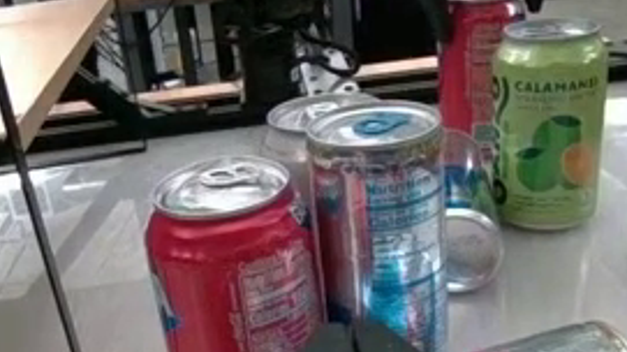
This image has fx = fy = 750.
I need to know: is the spot at pixel column 403, row 77 over 100 centimeters from the camera?
A) Yes B) No
Answer: B
I need to know: is the spot at pixel column 332, row 66 over 39 centimeters from the camera?
A) Yes B) No
Answer: A
I need to know: is the spot at pixel column 480, row 151 over 30 centimeters from the camera?
A) Yes B) No
Answer: A
